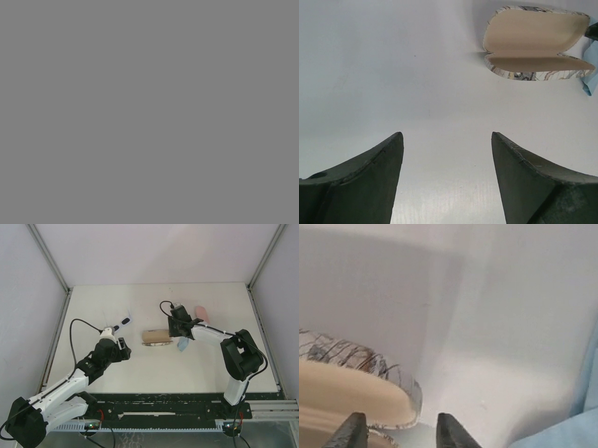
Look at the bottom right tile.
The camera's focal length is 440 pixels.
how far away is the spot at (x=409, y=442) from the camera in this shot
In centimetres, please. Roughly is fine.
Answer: Depth: 19 centimetres.
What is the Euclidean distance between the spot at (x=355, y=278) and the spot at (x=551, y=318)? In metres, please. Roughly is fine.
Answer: I'd say 0.08 metres.
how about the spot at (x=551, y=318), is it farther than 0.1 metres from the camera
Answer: Yes.
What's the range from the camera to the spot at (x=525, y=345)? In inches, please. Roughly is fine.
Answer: 7 inches or so.
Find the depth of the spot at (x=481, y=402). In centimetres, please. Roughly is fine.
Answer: About 19 centimetres from the camera.
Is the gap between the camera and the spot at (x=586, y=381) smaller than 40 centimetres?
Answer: Yes.
